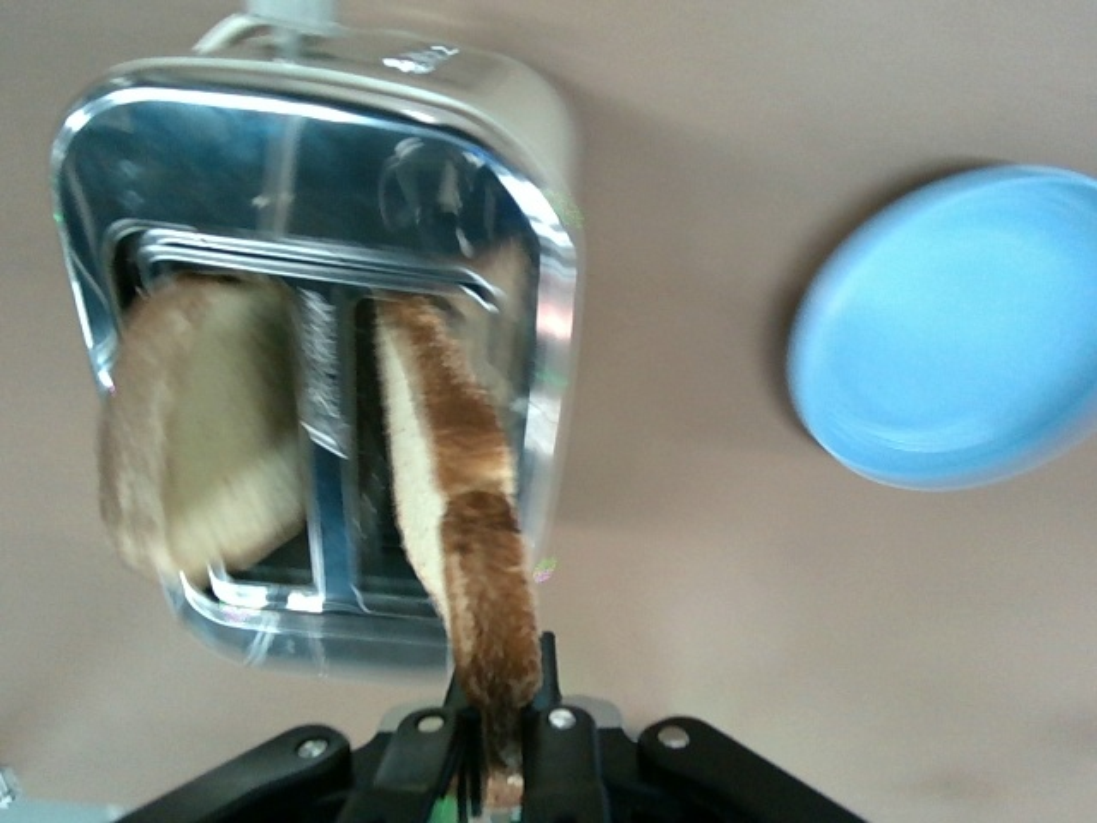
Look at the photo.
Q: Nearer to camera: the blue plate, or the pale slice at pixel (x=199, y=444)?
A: The pale slice
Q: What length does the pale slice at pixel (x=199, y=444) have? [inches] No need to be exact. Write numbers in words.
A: Four inches
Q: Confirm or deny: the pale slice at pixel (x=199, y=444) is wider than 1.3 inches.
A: Yes
